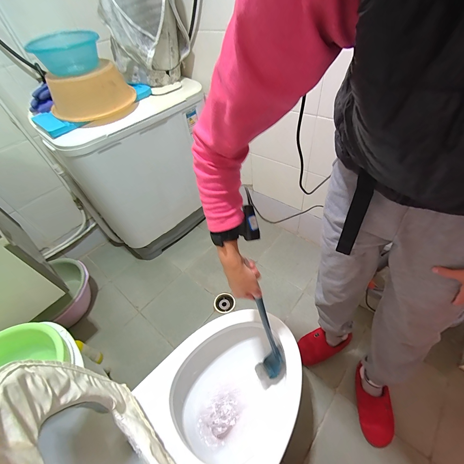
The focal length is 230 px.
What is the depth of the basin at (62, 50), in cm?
83.9
